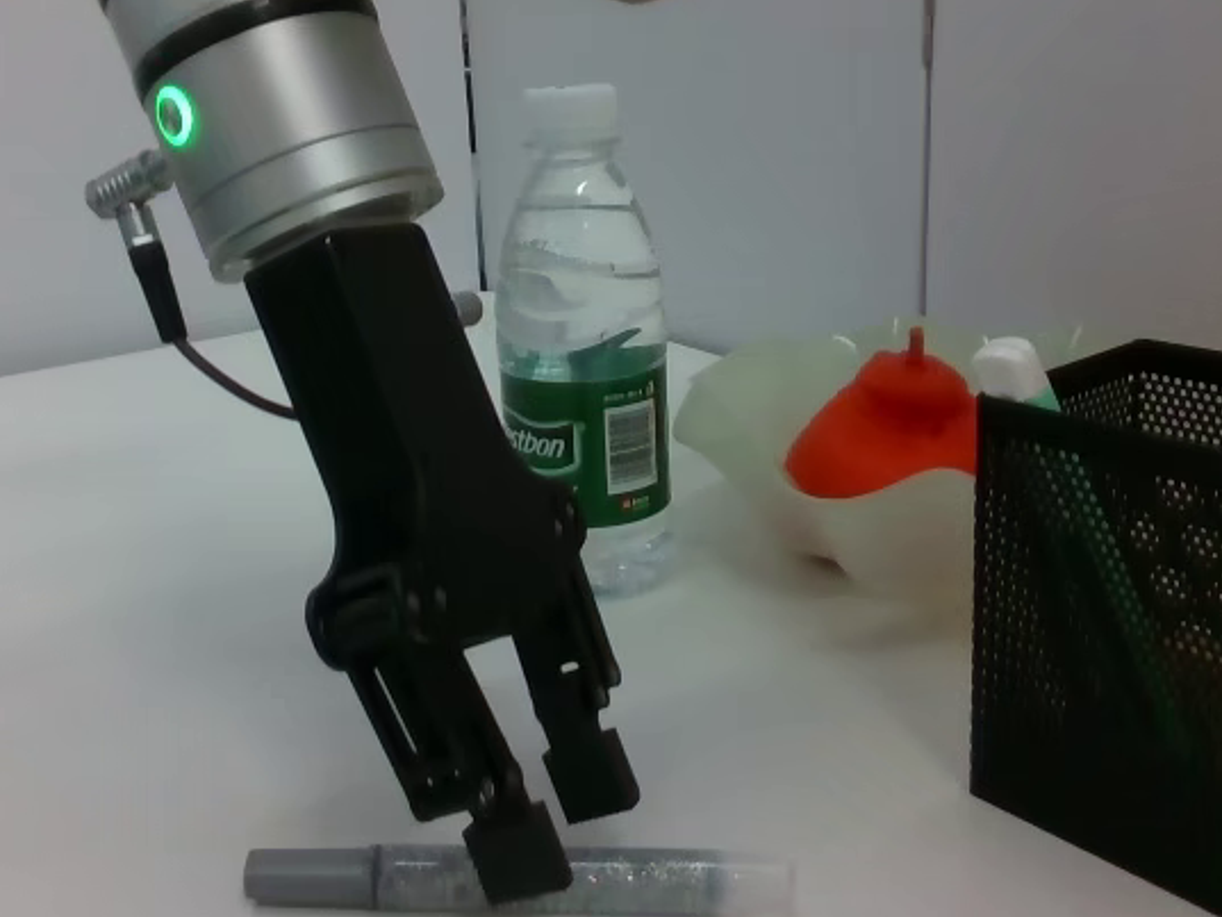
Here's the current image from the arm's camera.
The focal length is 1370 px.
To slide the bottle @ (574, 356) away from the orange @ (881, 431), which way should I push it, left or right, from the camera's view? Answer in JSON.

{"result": "left"}

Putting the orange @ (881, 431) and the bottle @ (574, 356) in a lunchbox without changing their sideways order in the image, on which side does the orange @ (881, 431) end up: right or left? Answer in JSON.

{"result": "right"}

